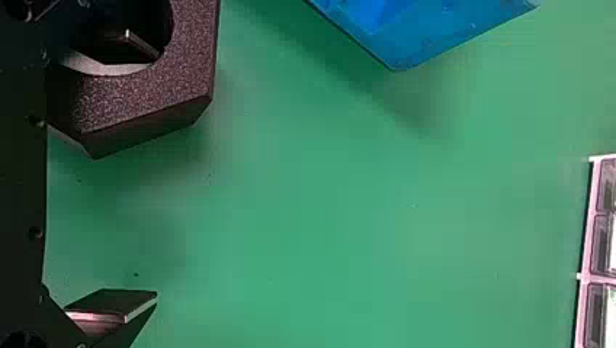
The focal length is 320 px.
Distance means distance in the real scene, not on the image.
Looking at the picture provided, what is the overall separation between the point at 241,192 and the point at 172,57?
0.280ft

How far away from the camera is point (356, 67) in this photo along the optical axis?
23.6cm

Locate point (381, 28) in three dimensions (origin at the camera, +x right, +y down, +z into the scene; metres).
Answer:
(0.047, -0.098, 0.205)

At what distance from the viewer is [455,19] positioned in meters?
0.183

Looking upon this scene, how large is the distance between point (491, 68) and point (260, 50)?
0.254 m

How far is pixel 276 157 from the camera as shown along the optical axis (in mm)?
198

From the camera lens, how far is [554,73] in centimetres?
38.9

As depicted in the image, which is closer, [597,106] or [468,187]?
[468,187]

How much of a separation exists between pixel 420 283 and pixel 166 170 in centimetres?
20.5

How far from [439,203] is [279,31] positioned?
18.7cm

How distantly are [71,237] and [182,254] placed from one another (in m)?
0.050

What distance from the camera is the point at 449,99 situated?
0.286 m

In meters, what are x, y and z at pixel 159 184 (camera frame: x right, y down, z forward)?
(-0.079, 0.004, 0.164)

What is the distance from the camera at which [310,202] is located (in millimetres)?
207

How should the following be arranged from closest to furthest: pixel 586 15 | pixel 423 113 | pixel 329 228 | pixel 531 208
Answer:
pixel 329 228
pixel 423 113
pixel 531 208
pixel 586 15

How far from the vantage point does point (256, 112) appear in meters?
0.194

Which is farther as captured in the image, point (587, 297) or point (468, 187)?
point (587, 297)

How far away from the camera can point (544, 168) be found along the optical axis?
1.174 feet

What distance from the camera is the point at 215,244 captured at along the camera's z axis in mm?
176

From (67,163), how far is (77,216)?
0.026 meters

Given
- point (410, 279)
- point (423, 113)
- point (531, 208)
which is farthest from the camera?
point (531, 208)

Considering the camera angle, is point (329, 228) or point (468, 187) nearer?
point (329, 228)

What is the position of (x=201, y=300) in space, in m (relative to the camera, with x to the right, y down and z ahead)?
(-0.059, 0.067, 0.170)
